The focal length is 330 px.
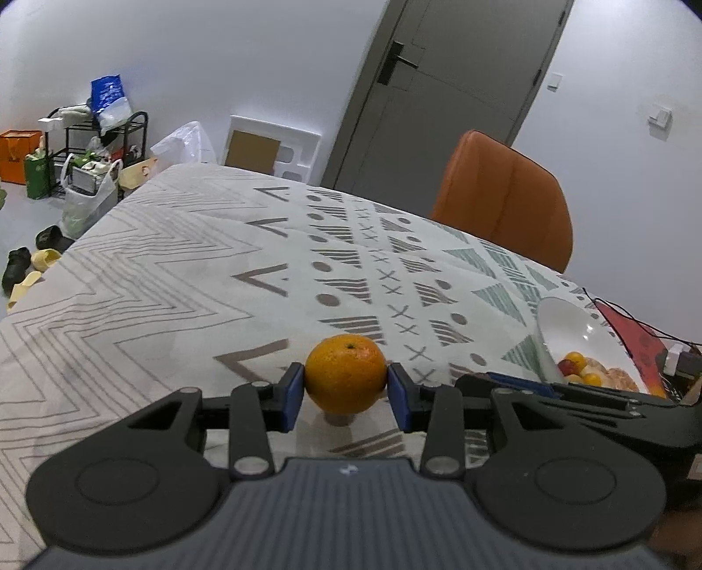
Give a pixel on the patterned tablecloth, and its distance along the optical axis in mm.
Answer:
[176, 281], 212 mm

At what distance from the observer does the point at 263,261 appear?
263 millimetres

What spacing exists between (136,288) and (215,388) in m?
0.10

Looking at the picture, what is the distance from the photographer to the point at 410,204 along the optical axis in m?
1.71

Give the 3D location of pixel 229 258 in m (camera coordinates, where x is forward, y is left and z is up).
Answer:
(0.253, 0.096, 0.028)

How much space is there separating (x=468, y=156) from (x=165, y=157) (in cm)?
128.9

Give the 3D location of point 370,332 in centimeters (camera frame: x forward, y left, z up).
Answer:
(23.6, -1.6, -2.9)

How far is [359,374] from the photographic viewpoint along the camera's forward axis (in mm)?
137

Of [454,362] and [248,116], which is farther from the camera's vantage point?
[248,116]

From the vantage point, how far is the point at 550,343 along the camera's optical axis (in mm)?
309

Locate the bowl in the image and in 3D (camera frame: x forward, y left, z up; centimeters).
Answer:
(571, 318), at (33.3, -27.4, -3.2)

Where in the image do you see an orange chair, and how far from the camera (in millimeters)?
(505, 197), 721 millimeters

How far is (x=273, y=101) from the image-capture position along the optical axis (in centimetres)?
134.0

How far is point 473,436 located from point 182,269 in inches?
9.56

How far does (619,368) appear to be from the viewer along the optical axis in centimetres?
28.7

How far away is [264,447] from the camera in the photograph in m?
0.07

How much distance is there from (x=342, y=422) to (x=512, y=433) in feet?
0.41

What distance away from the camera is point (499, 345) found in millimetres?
281

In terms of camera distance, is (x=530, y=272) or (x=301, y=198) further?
(x=530, y=272)

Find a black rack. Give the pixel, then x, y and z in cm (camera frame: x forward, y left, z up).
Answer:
(88, 145), at (113.5, 132.3, 75.2)

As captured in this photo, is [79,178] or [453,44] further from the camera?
[453,44]
